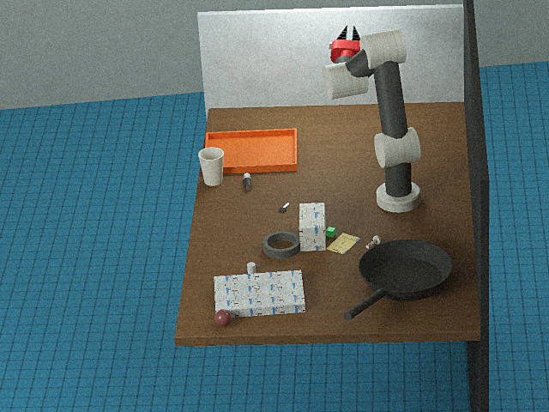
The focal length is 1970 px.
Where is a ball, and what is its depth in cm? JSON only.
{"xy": [223, 318], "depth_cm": 487.1}
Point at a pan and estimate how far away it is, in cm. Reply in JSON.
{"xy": [402, 272], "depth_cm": 504.8}
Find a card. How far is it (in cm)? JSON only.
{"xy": [343, 243], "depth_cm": 518.4}
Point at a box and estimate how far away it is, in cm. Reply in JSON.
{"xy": [312, 227], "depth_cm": 512.8}
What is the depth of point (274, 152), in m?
5.598
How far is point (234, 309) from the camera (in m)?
4.917
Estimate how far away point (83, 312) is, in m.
6.402
